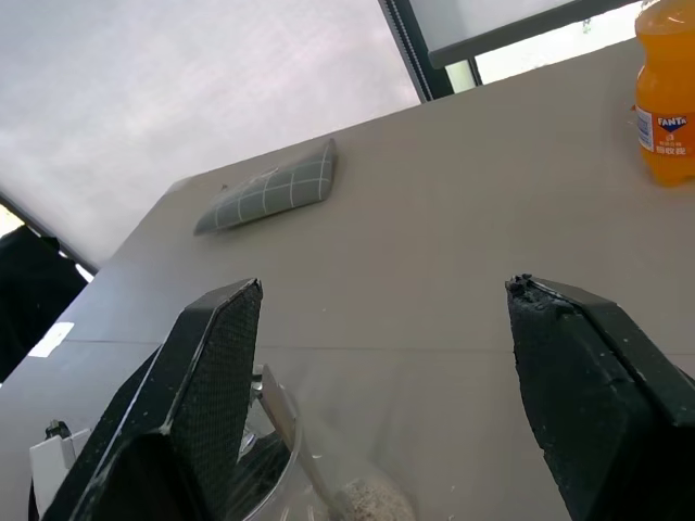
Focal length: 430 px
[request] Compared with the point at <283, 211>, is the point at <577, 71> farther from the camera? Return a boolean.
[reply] False
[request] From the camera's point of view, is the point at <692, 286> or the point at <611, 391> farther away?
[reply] point at <692, 286>
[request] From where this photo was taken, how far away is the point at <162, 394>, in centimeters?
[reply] 6
